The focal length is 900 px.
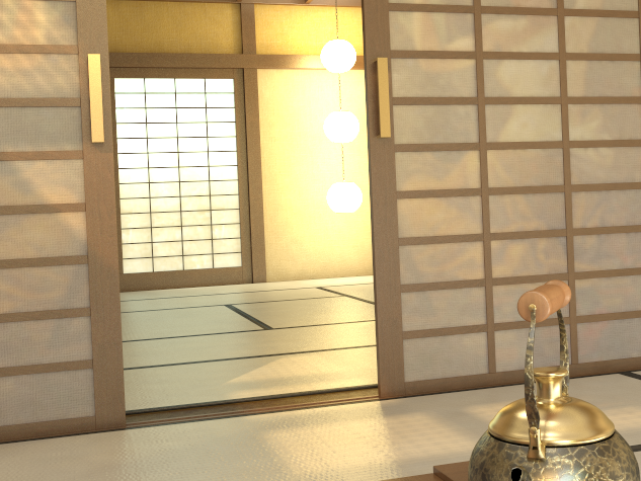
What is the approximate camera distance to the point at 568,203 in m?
3.62

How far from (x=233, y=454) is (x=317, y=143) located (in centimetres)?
702

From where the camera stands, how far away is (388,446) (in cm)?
272

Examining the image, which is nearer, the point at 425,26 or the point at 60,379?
the point at 60,379

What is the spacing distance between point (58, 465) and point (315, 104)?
7.16 metres

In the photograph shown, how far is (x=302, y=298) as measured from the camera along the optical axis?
7471mm

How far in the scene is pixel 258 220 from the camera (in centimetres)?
936

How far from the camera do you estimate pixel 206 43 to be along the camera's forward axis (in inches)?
363

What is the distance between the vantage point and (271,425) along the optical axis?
307 cm

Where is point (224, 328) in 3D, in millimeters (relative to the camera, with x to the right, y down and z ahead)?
(-604, 555, 5739)

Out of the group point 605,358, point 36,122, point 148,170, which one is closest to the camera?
point 36,122

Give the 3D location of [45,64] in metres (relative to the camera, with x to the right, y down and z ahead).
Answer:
(-0.93, -0.60, 3.10)

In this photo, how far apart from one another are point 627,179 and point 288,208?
6.02 meters

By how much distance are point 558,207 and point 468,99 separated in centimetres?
58

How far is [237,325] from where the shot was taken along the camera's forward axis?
5860 millimetres

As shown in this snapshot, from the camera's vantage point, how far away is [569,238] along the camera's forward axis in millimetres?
3623

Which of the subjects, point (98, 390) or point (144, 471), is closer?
point (144, 471)

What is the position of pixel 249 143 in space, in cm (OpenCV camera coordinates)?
(-73, -100, 932)

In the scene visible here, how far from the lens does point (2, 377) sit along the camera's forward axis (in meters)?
3.10

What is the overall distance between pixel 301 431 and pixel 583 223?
1.51 m

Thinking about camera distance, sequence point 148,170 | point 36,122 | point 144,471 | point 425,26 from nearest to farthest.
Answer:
point 144,471 < point 36,122 < point 425,26 < point 148,170

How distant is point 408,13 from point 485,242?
943 mm

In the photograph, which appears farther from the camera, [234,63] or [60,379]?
[234,63]
